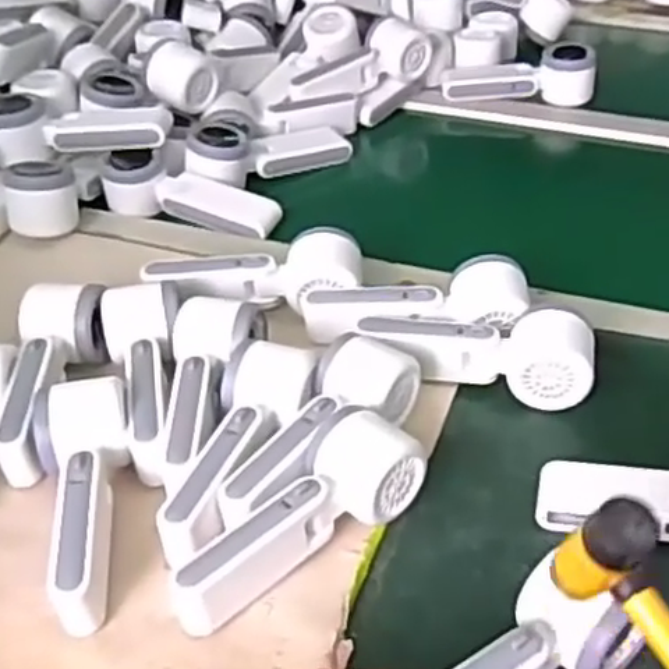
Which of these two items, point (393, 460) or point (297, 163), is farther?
point (297, 163)

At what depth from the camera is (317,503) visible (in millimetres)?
518

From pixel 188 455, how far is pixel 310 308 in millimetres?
169

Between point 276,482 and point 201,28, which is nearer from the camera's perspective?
point 276,482

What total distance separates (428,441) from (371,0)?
654mm

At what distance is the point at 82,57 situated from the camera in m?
0.93

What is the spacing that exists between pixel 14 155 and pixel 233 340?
13.78 inches

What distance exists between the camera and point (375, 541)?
0.54 metres

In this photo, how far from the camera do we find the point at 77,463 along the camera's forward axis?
54.1cm

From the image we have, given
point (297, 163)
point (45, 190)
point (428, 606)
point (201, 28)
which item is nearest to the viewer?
point (428, 606)

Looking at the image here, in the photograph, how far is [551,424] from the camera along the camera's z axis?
636 mm

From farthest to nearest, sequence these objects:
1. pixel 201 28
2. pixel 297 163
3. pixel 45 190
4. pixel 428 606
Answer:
pixel 201 28 → pixel 297 163 → pixel 45 190 → pixel 428 606

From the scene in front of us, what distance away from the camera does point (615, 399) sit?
0.64 meters

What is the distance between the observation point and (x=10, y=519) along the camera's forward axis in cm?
57.6

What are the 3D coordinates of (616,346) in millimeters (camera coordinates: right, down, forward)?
(207, 9, 662)

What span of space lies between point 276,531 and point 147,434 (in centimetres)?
11.9

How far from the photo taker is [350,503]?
21.10 inches

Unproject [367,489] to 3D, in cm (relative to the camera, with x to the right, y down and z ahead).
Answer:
(1.9, 9.1, 53.5)

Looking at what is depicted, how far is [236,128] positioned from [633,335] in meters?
0.42

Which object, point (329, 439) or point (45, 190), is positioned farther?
point (45, 190)

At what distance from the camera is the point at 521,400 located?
24.62 inches

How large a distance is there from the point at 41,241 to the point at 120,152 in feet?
0.36

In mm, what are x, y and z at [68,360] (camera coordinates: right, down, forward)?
(-188, 19, 659)
